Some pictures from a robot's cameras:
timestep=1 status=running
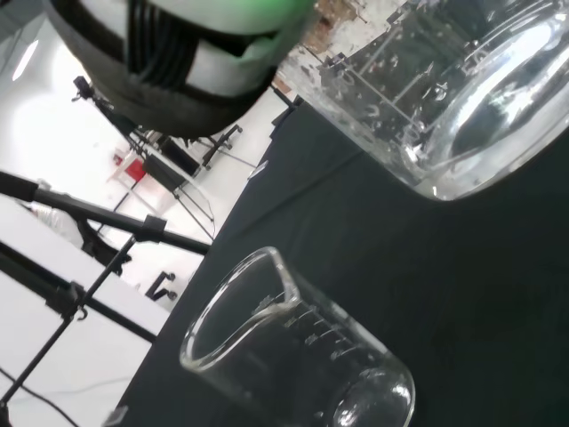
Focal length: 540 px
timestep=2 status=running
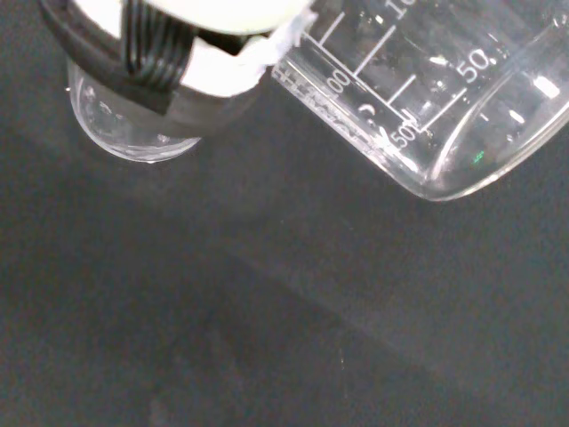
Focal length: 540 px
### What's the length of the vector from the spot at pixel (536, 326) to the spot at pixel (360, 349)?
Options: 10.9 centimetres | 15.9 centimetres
10.9 centimetres

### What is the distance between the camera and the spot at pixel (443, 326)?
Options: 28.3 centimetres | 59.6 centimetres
28.3 centimetres

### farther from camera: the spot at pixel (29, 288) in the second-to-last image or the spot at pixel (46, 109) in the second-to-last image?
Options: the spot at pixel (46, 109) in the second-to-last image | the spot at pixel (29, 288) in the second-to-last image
the spot at pixel (46, 109) in the second-to-last image

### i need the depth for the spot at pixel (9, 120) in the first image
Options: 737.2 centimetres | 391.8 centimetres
391.8 centimetres

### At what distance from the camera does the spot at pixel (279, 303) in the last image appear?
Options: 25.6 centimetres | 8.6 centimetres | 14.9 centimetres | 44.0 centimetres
25.6 centimetres

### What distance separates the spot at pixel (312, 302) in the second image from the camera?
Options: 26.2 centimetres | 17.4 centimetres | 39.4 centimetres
26.2 centimetres

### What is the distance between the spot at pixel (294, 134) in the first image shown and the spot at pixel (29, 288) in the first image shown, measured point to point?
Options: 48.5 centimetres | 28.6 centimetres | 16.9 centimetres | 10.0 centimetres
48.5 centimetres

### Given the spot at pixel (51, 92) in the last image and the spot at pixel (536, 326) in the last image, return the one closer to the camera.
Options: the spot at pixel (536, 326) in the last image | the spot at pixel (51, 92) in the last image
the spot at pixel (51, 92) in the last image

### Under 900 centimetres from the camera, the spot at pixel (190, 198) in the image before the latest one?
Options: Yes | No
Yes

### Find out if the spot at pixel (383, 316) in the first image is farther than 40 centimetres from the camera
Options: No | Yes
No

